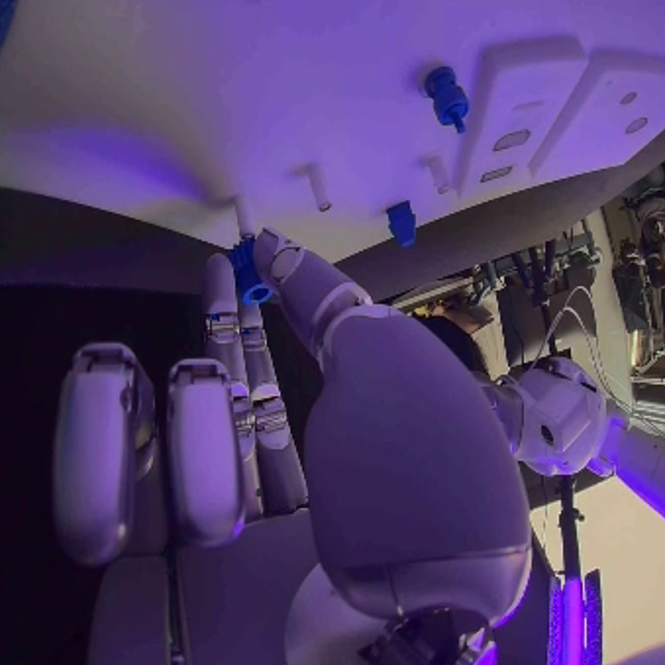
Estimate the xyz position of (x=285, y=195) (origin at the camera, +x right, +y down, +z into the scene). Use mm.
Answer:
(-25, -61, 138)

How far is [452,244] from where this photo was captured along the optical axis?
13.48 inches

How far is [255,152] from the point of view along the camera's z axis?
10.1 centimetres

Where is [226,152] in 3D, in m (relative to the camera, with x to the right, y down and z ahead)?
(-0.042, -0.060, 0.094)

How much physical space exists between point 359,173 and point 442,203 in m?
0.10

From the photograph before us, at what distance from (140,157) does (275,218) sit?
9.0 centimetres

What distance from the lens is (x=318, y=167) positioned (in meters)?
0.13

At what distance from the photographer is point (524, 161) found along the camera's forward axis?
149 millimetres

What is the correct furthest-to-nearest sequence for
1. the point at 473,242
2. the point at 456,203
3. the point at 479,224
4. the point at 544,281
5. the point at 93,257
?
the point at 544,281
the point at 473,242
the point at 479,224
the point at 456,203
the point at 93,257

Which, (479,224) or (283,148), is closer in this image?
(283,148)

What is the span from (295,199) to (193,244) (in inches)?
2.77

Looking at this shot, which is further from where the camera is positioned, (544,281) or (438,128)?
(544,281)

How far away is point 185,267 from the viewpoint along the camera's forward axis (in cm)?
18.0

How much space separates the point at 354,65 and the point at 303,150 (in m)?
0.04

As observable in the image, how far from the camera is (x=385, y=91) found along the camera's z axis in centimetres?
9.0

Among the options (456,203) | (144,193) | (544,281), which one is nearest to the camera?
(144,193)

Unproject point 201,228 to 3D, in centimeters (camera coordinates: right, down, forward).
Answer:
(-7.4, -4.9, 13.6)

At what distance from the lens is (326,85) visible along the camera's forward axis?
81 millimetres

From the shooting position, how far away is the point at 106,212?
0.09 metres

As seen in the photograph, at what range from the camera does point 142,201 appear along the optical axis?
0.10 metres

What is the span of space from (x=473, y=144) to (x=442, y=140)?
18 millimetres

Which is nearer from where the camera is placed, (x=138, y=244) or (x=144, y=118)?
(x=144, y=118)

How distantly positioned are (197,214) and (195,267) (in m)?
0.07
